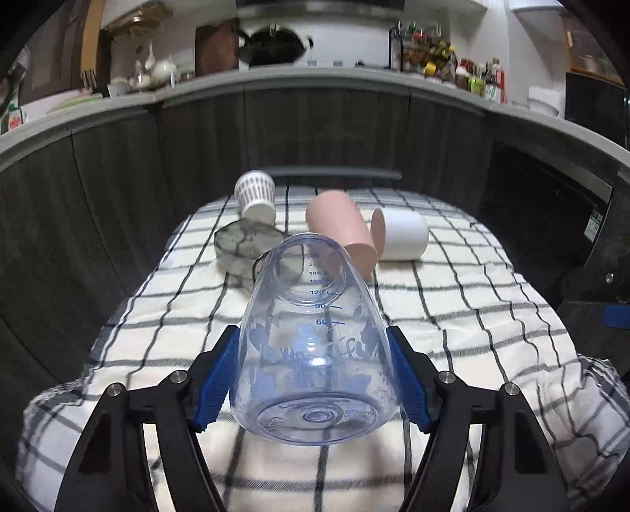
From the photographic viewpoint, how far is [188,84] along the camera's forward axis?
599 millimetres

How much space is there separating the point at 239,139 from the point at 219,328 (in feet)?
2.591

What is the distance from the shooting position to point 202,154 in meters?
0.797

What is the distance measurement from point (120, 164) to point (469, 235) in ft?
3.169

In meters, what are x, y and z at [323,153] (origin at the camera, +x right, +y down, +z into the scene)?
(0.042, -0.418, 0.818)

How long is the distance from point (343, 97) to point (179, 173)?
2.297 ft

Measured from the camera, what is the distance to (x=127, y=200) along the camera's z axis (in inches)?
24.51

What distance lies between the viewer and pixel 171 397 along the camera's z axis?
0.197 ft

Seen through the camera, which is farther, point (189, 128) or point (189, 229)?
point (189, 128)

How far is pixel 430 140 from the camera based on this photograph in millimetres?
761

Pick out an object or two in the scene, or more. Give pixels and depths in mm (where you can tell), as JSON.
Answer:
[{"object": "checked blanket", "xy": [472, 315], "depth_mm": 226}, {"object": "clear cup", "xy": [310, 346]}]

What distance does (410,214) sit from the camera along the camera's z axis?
28.0 cm

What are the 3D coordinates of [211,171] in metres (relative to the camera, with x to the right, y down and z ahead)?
(-0.398, -0.379, 0.845)

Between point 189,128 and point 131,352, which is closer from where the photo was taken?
point 131,352

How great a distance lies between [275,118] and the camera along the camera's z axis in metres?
0.733

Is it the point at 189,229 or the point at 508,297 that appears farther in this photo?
the point at 189,229

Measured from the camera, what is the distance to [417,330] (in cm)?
21.6

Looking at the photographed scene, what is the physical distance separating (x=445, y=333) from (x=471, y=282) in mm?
108
